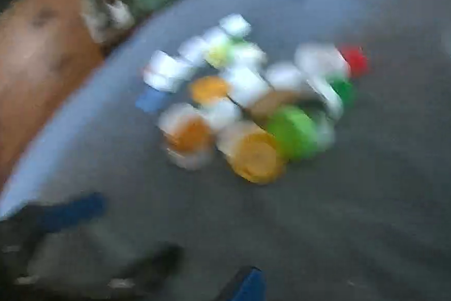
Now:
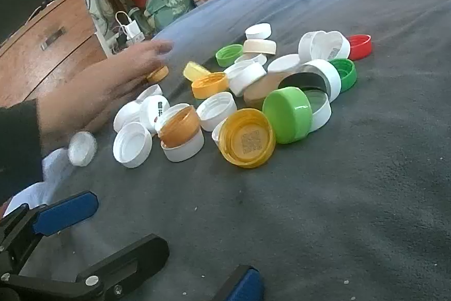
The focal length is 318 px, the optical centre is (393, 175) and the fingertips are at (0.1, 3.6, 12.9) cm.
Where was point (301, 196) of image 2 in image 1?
[306, 210]
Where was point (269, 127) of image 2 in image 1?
[277, 148]
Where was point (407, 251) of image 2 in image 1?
[404, 261]
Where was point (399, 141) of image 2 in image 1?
[393, 163]
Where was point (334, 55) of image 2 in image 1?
[332, 74]
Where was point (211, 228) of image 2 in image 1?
[225, 235]
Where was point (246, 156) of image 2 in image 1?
[255, 173]
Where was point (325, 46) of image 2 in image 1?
[323, 64]
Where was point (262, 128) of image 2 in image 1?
[270, 147]
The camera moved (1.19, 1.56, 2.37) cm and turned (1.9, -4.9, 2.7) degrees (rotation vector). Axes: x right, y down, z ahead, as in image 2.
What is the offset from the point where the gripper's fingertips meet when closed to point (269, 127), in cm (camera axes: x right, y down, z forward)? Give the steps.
Match in image 1: (277, 148)
Lens distortion: small
Corrected for the turn = (277, 148) rotated by (-1.9, 4.9, -2.7) degrees = (306, 164)
Parallax in x = 306 - 269 = 37 px
Pixels from centre = 306 - 393 = -87 px
Depth = (focal length * move right - pixels from centre * move ahead) / parallax = (318 * 1.19 - (-87) * 2.37) / 37 = (378.42 - (-206.19)) / 37 = 584.61 / 37 = 15.8 cm
Right of the camera ~ -6.5 cm
Down from the camera ~ -2.5 cm
Offset = (right, down, depth) - fingertips = (-6.5, -2.5, 15.8) - (0.1, 3.6, 12.9) = (-6.6, -6.1, 2.9) cm
Between the fingers? no
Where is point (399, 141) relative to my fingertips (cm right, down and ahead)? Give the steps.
Match in image 1: (393, 163)
Lens distortion: small
Corrected for the turn = (393, 163) rotated by (-1.9, 4.9, -2.7) degrees = (420, 173)
Parallax in y = 173 - 141 = 32 px
Pixels from centre = 173 - 175 = -2 px
Depth = (focal length * move down - pixels from centre * move ahead) / parallax = (318 * 1.56 - (-2) * 2.37) / 32 = (496.08 - (-4.74)) / 32 = 500.82 / 32 = 15.7 cm
Right of the camera = (x - centre x) * depth / focal length = (399 - 393) * 15.7 / 318 = 0.3 cm
Down from the camera = (y - centre y) * depth / focal length = (141 - 175) * 15.7 / 318 = -1.7 cm
Offset = (right, down, depth) - fingertips = (0.3, -1.7, 15.7) - (0.1, 3.6, 12.9) = (0.2, -5.3, 2.8) cm
Between the fingers? no
